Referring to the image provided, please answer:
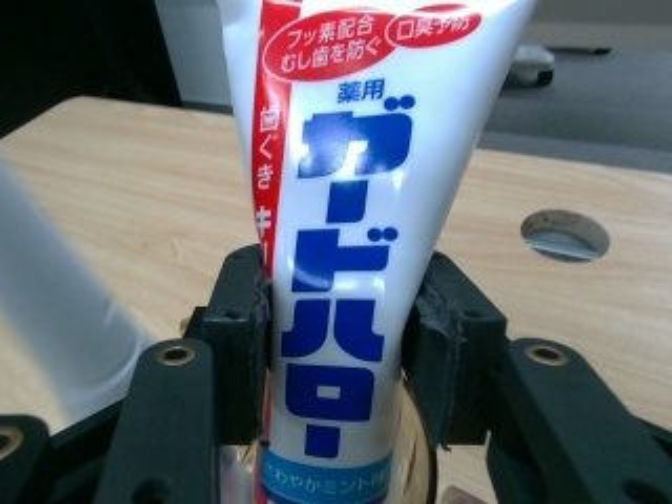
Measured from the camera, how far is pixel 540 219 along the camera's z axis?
1.020 feet

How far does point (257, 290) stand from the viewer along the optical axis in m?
0.082

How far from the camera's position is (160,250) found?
0.315m

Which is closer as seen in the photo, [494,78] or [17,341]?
[494,78]

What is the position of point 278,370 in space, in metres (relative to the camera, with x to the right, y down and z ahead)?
(-0.011, 0.023, 0.087)

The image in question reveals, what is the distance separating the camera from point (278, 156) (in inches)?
3.34

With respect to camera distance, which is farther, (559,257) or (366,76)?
(559,257)

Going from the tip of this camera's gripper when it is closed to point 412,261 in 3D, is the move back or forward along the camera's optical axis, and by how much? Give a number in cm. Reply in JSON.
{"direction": "back", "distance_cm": 2.9}

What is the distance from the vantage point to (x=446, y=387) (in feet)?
0.247

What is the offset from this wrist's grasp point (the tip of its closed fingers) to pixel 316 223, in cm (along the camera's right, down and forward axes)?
(-0.2, -1.2, -2.9)

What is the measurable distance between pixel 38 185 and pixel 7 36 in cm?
92.0

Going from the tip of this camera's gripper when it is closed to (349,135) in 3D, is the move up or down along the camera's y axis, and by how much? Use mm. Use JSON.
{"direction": "up", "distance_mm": 27}

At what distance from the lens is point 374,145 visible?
0.080m

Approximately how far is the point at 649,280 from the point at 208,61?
1.447 m

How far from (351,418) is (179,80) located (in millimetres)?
1602

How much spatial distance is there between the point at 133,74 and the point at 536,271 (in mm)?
1375

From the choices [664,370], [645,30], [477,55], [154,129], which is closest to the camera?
[477,55]

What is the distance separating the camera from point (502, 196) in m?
0.330

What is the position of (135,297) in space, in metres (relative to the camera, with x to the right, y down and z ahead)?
(-0.130, 0.029, 0.285)

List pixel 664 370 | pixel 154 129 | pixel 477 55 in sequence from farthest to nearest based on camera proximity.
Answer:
pixel 154 129 > pixel 664 370 > pixel 477 55

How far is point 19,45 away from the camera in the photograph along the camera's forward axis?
40.88 inches

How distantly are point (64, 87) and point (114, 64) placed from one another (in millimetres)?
168

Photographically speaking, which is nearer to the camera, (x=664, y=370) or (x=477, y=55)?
(x=477, y=55)

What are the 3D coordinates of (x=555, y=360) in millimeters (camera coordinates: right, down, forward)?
(32, 16, 71)

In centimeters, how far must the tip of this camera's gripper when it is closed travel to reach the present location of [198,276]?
20.3

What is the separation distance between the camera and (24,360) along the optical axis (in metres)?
0.255

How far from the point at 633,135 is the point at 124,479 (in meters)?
1.603
